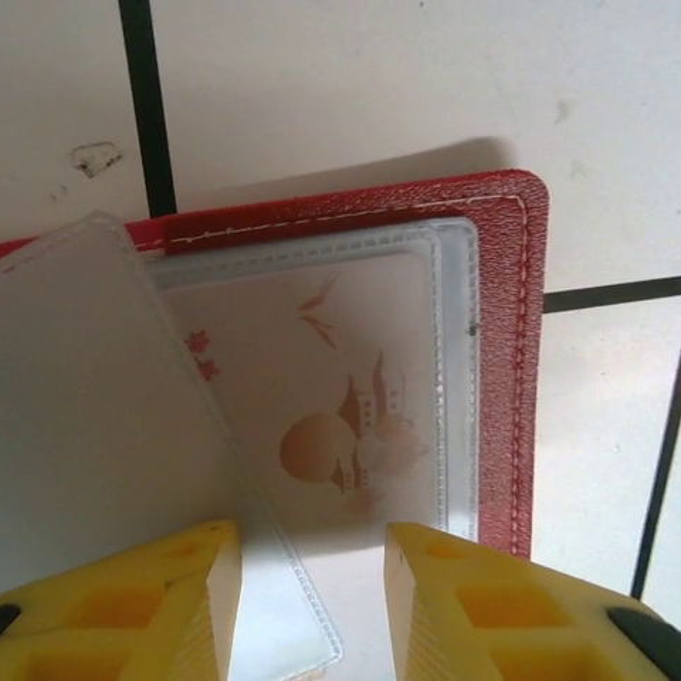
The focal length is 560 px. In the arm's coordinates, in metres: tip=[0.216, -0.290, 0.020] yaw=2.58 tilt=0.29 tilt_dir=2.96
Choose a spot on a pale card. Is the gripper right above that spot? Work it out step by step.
Pale card: at (348, 412)
Where the gripper would land: (307, 540)
Error right in the image ~ 0.007 m
Error up in the image ~ 0.025 m
Image right, in the arm's axes = (cos(yaw), sin(yaw)) = (cos(2.58), sin(2.58)) = (-0.846, 0.533)
Image up, in the arm's axes = (-sin(yaw), cos(yaw)) = (-0.533, -0.846)
Move = error right * image right + error up * image up = 0.007 * (-0.846, 0.533) + 0.025 * (-0.533, -0.846) = (-0.019, -0.017) m
Goal = tip + move = (0.216, -0.290) + (-0.019, -0.017) = (0.197, -0.307) m
Distance to move = sqrt((-0.019)**2 + (-0.017)**2) = 0.025 m
Lined up (within 0.02 m)? 0.025 >= 0.02, so no
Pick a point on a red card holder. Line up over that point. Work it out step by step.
Red card holder: at (511, 356)
Where the gripper would land: (307, 540)
Error right in the image ~ 0.037 m
Error up in the image ~ 0.029 m
Image right, in the arm's axes = (cos(yaw), sin(yaw)) = (cos(2.58), sin(2.58)) = (-0.846, 0.533)
Image up, in the arm's axes = (-sin(yaw), cos(yaw)) = (-0.533, -0.846)
Move = error right * image right + error up * image up = 0.037 * (-0.846, 0.533) + 0.029 * (-0.533, -0.846) = (-0.047, -0.005) m
Goal = tip + move = (0.216, -0.290) + (-0.047, -0.005) = (0.169, -0.295) m
Distance to move = sqrt((-0.047)**2 + (-0.005)**2) = 0.047 m
Lined up already (within 0.02 m)? 0.047 >= 0.02, so no
